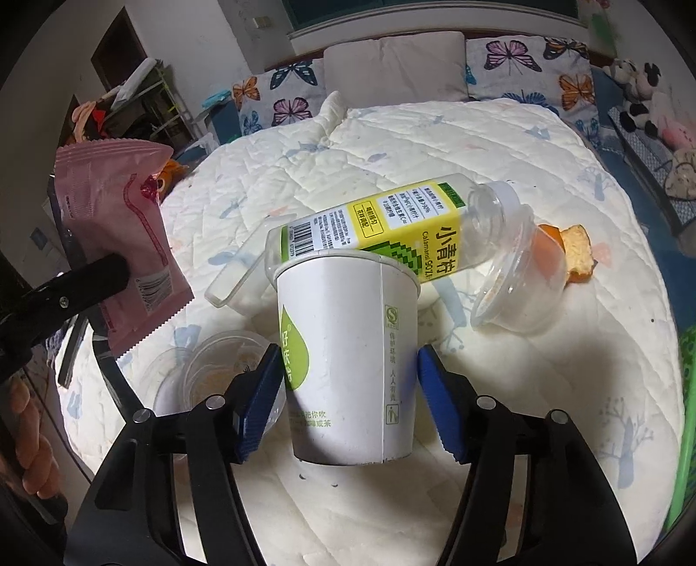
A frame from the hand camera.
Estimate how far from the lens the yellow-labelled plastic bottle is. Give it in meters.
0.136
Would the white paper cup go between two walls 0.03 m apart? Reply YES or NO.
NO.
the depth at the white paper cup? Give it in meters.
0.093
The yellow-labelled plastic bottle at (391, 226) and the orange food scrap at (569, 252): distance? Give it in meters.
0.125
